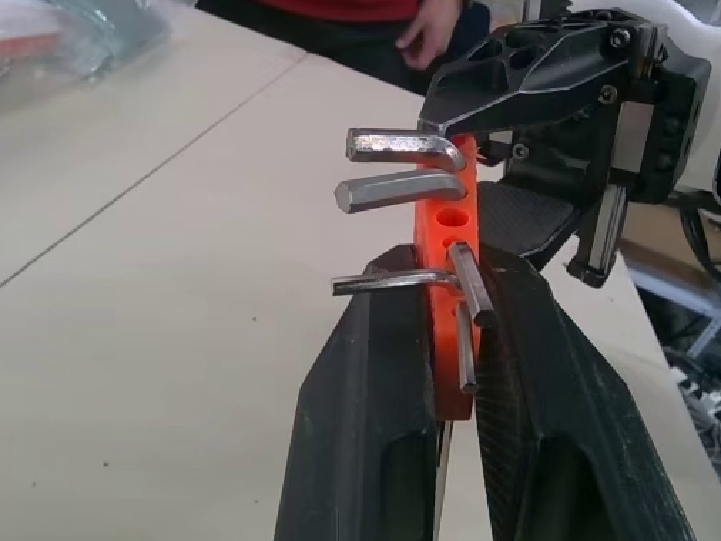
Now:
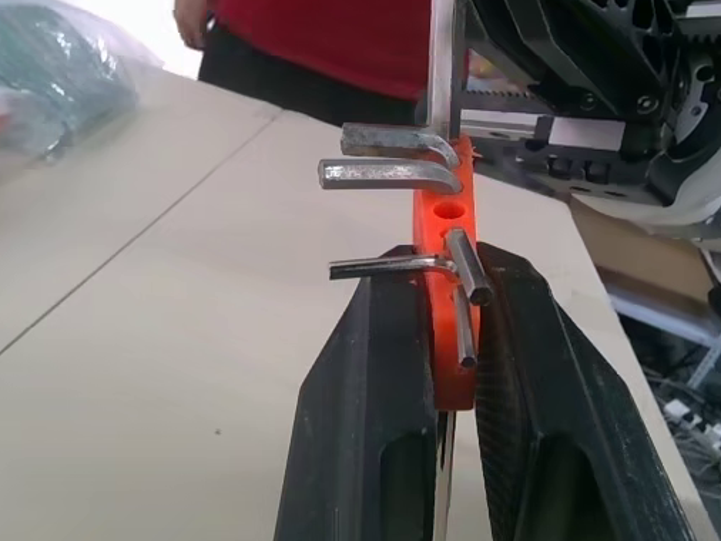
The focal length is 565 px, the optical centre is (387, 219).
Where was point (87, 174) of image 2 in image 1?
[127, 96]
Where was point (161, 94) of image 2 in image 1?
[192, 32]
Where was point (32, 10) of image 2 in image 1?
out of view
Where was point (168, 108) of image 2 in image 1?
[200, 45]
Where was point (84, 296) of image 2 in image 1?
[129, 200]
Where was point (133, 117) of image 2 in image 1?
[167, 49]
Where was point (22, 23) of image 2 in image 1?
out of view
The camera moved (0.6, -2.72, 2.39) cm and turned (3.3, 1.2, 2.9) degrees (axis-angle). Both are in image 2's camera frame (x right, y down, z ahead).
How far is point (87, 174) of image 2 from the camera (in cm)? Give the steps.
In image 1: (127, 96)
Lens distortion: small
With the camera's turn undone = (127, 96) rotated by (-3.3, -1.2, -2.9) degrees = (110, 142)
Parallax in y = 142 − 174 = -32 px
Pixels from centre = 142 − 219 = -77 px
Depth = (focal length × move down − pixels from centre × move ahead) / parallax = (565 × (-2.72) − (-77) × 2.39) / (-32) = (-1536.8 − (-184.03)) / (-32) = -1352.77 / (-32) = 42.3 cm
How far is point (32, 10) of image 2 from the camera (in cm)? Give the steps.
In image 1: out of view, so can't triangulate
Depth ≈ 45.6 cm
